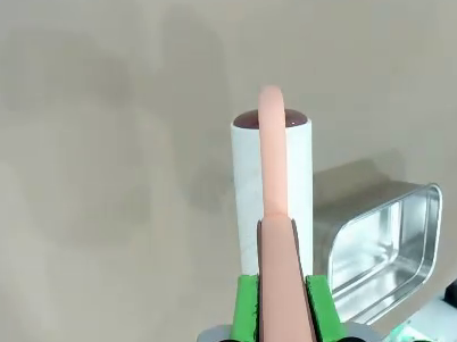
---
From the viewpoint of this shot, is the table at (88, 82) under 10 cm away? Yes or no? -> no
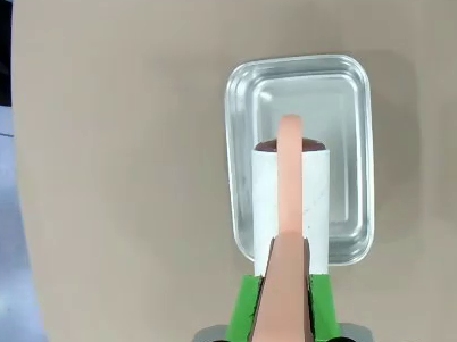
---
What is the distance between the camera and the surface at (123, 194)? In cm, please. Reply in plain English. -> Estimated at 47.9 cm.
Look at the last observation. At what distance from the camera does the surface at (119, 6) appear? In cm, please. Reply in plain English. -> I'd estimate 45.7 cm.
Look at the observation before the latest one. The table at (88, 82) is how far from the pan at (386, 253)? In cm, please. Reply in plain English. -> 38.4 cm or so.
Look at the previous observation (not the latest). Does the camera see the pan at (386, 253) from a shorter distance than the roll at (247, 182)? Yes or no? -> no
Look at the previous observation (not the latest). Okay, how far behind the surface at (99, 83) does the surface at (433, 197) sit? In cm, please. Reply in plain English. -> The gap is 15.8 cm.
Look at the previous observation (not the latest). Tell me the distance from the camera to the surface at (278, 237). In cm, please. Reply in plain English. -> Maybe 16.1 cm.
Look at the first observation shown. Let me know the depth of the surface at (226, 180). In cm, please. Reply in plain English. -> Estimated at 32.2 cm.
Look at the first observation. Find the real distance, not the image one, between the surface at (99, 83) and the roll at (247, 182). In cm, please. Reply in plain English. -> They're about 12.3 cm apart.
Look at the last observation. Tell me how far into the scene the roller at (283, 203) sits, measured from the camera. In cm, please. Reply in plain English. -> Close to 17.5 cm.
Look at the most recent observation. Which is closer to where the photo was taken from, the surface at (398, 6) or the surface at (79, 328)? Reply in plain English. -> It looks like the surface at (398, 6) is nearer.
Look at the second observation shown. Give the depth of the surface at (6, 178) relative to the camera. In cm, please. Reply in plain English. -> About 167.3 cm.
